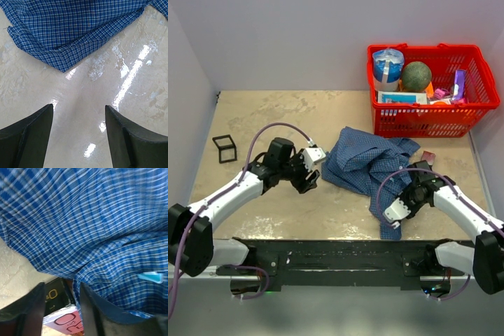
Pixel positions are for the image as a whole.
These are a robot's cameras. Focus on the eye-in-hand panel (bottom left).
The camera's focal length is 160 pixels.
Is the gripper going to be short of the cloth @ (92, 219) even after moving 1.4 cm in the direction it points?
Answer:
yes
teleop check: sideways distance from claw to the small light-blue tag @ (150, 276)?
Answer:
right by 8.8 cm
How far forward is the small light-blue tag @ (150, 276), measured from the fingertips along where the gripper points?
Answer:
approximately 1.0 cm
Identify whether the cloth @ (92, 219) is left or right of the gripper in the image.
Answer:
right
